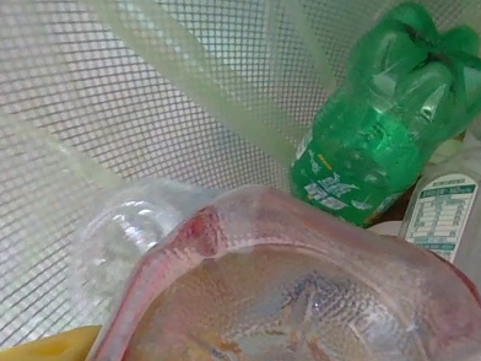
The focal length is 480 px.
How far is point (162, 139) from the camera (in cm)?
20.2
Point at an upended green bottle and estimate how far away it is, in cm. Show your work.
Pixel: (389, 118)
Opposite edges: (345, 76), (431, 154)
Apparent span = sqrt((431 - 345)**2 + (154 - 76)**2) = 116 px
True span ~ 5.1 cm
Distance from the camera = focal length * true span / apparent span = 480 * 5.1 / 116 = 21.1 cm
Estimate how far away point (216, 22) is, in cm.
19.3
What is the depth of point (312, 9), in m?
0.206
